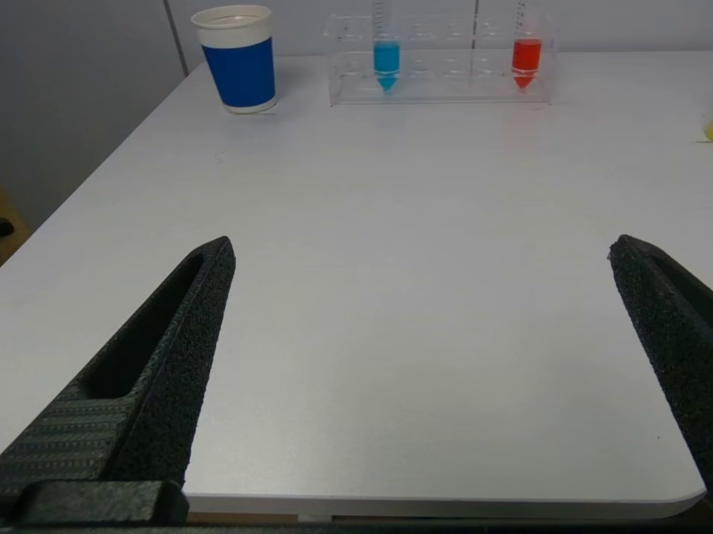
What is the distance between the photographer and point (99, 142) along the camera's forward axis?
844mm

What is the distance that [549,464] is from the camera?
21.0 centimetres

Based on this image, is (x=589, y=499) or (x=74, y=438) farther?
(x=589, y=499)

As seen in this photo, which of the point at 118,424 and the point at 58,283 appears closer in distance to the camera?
the point at 118,424

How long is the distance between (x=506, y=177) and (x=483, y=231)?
0.262ft

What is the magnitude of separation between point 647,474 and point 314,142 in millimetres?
377

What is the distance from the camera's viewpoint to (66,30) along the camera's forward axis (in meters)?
0.717

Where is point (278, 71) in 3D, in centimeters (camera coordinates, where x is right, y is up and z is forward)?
(-10.0, 25.3, 62.3)

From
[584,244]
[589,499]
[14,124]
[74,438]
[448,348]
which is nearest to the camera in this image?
[74,438]

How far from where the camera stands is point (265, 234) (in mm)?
357

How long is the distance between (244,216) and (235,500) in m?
0.218

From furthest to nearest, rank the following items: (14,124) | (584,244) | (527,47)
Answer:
(14,124), (527,47), (584,244)

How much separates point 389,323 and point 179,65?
63.4cm

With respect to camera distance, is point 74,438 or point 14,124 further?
point 14,124

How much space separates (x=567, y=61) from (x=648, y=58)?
0.106 m

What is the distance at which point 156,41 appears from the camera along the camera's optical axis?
2.340 feet

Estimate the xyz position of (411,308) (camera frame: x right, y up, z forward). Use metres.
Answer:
(0.034, -0.025, 0.289)

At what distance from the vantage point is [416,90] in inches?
20.72

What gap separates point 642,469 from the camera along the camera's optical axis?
8.02 inches

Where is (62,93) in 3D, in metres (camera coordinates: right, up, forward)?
(-0.467, 0.278, 0.788)

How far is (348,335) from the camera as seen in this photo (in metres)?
0.278

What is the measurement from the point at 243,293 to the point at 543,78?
39.4cm

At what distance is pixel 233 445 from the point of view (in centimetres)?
23.3
